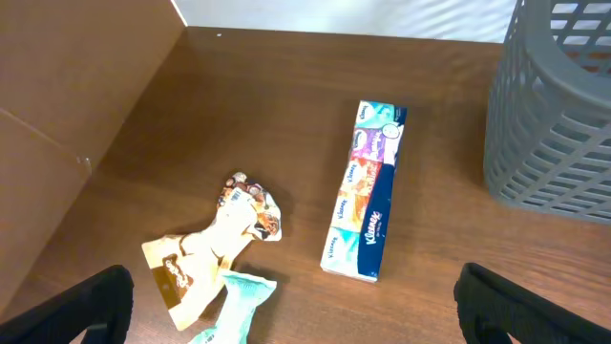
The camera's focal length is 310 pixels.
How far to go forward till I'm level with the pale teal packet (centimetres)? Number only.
22.6

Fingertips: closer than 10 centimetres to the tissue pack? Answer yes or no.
No.

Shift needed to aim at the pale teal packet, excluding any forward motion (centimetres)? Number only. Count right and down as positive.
(-9.1, 27.5)

